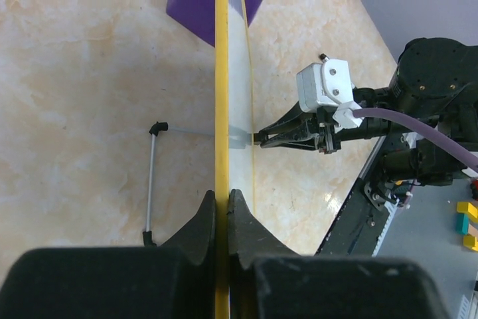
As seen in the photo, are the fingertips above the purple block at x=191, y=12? no
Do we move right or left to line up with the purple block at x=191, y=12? left
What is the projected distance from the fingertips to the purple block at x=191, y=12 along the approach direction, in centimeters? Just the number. 31.3
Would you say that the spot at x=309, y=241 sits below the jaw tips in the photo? yes
